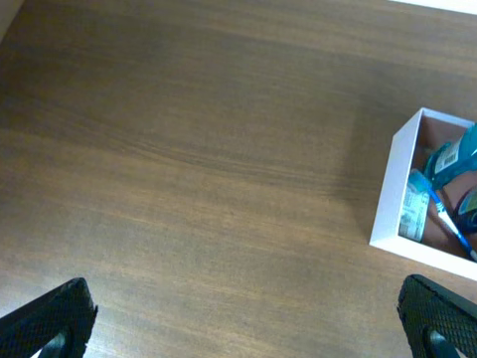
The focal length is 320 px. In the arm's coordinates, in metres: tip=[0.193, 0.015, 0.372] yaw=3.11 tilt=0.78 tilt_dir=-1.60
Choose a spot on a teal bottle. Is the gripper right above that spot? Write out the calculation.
Teal bottle: at (464, 155)
Going straight down, the gripper lands at: (249, 289)
Offset right in the picture ≈ 0.271 m
Offset up in the picture ≈ 0.164 m
Picture right, in the arm's axes = (cos(yaw), sin(yaw)) = (cos(3.11), sin(3.11)) = (-1.000, 0.032)
Picture up, in the arm's axes = (-sin(yaw), cos(yaw)) = (-0.032, -1.000)
Move = offset right × picture right + offset up × picture up = 0.271 × (-1.000, 0.032) + 0.164 × (-0.032, -1.000) = (-0.276, -0.155) m
Goal = tip + move = (0.193, 0.015) + (-0.276, -0.155) = (-0.083, -0.140) m
Distance to move = √((-0.276)² + (-0.155)²) = 0.317 m
Lined up (within 0.02 m)? 0.317 ≥ 0.02, so no
